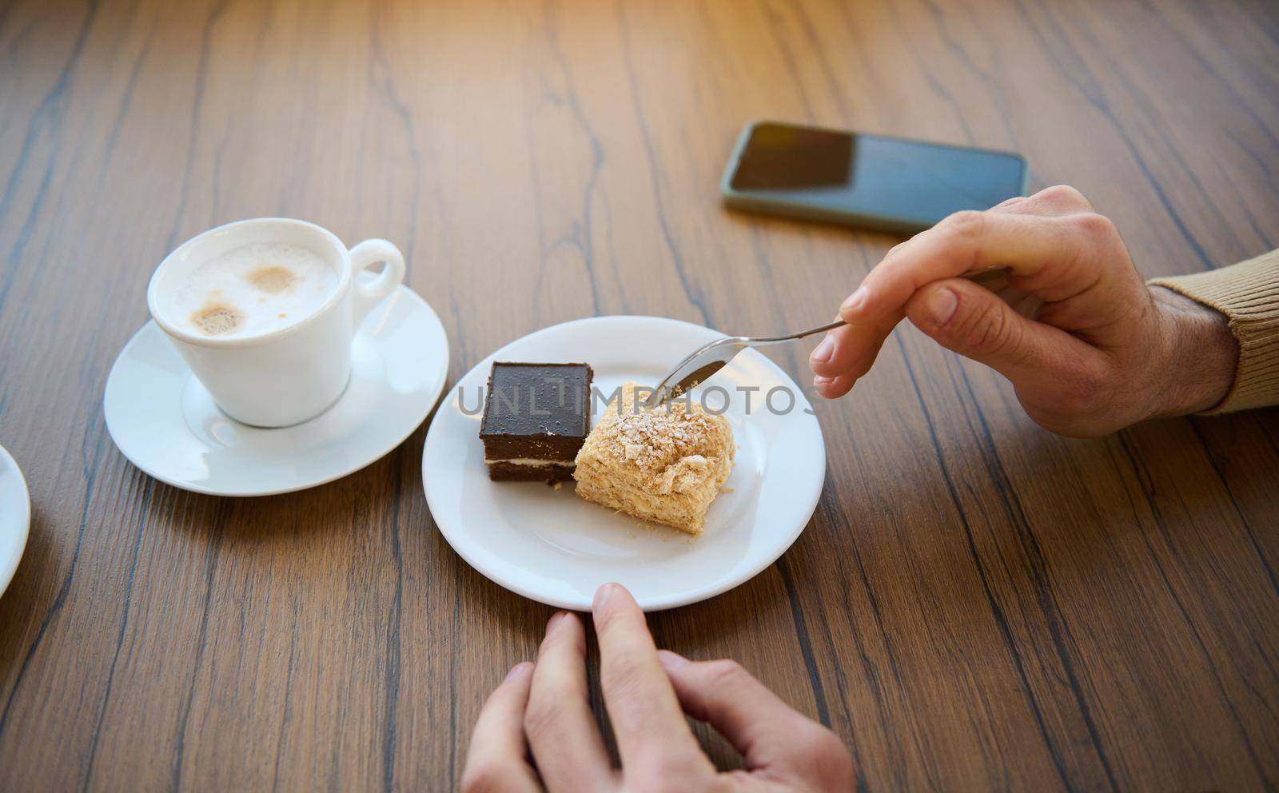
Find the true width of the chocolate cake slice at (535,420). I need it in millimeters. Around 42 mm.
In the real world, how wide is the white ceramic cup at (293,348) (millimeters)? Around 83 mm.
Let me know the length of the smartphone at (863,178). I need it in millimeters. Around 157 mm.
100 mm wide hole, the white saucer at (607,539) pass or not No.
closest to cam between the chocolate cake slice at (535,420) and the smartphone at (863,178)? The chocolate cake slice.
